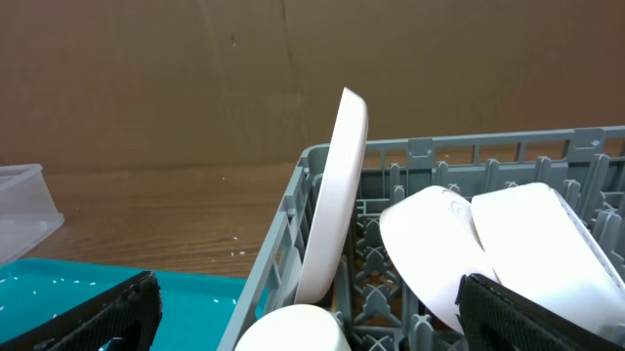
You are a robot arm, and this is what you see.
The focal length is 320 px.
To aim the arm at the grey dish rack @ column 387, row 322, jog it 0.07 m to the right and 0.16 m down.
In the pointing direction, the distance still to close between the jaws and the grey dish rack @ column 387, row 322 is 0.13 m.
